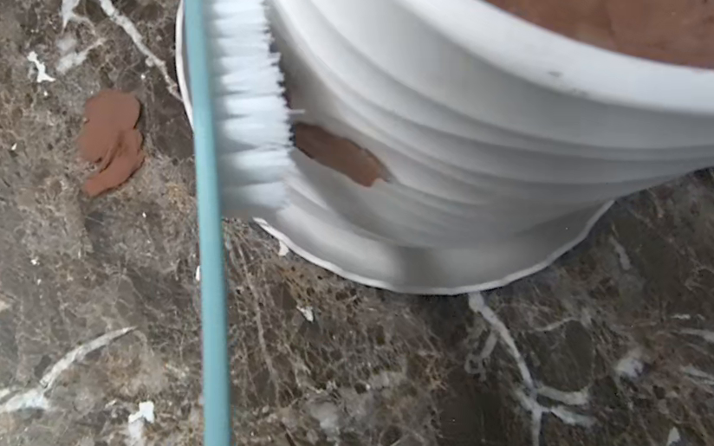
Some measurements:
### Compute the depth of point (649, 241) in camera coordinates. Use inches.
Depth: 12.5 in.

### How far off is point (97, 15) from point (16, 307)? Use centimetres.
Looks like 13.8 cm.

